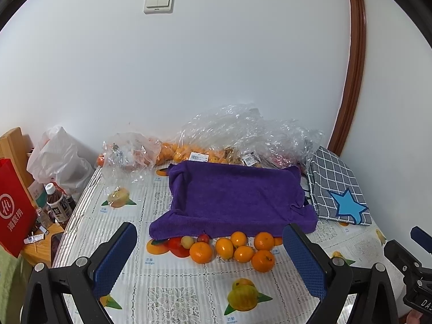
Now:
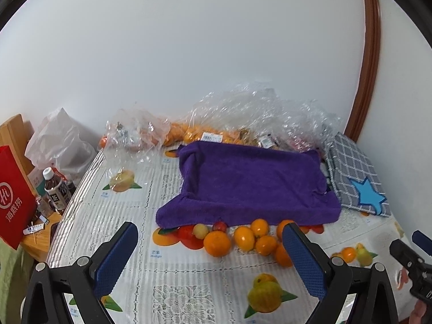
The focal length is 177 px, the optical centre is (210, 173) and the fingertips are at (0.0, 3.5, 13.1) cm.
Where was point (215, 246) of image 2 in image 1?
[199, 255]
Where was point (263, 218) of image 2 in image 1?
[241, 231]
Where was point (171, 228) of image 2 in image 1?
[162, 240]
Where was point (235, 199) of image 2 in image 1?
[217, 214]
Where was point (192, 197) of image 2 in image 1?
[180, 213]
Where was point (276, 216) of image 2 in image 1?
[254, 229]
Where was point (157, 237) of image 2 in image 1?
[150, 247]
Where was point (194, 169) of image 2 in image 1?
[182, 188]
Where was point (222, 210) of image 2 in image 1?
[205, 224]
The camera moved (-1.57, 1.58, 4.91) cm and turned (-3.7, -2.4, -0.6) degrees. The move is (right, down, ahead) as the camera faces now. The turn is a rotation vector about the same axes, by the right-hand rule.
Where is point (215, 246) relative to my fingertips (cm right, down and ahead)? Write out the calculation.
Same point in image 1: (199, 255)
Lens distortion: small
Without the rotation = (199, 255) rotated by (3.7, 2.4, 0.6) degrees = (206, 241)
Parallax in x = 206 − 215 = -9 px, too small to triangulate
Estimated depth ≈ 23.7 cm
Right of the camera ≈ 0.8 cm
Down from the camera ≈ 10.4 cm
Offset = (right, down, depth) − fingertips = (0.8, 10.4, 23.7) − (0.0, 3.5, 13.1) = (0.8, 6.9, 10.6) cm
Between the fingers? no
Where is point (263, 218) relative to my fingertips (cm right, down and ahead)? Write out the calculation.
Same point in image 1: (241, 231)
Lens distortion: small
Without the rotation = (241, 231) rotated by (3.7, 2.4, 0.6) degrees = (247, 219)
Parallax in x = 247 − 263 = -16 px
Pixels from centre = 247 − 210 = 37 px
Depth = (focal length × move right − pixels from centre × move ahead) / parallax = (177 × (-1.57) − 37 × 4.91) / (-16) = (-277.89 − 181.67) / (-16) = -459.56 / (-16) = 28.7 cm
Right of the camera ≈ 9.1 cm
Down from the camera ≈ 7.7 cm
Offset = (right, down, depth) − fingertips = (9.1, 7.7, 28.7) − (0.0, 3.5, 13.1) = (9.1, 4.2, 15.6) cm
Between the fingers? no
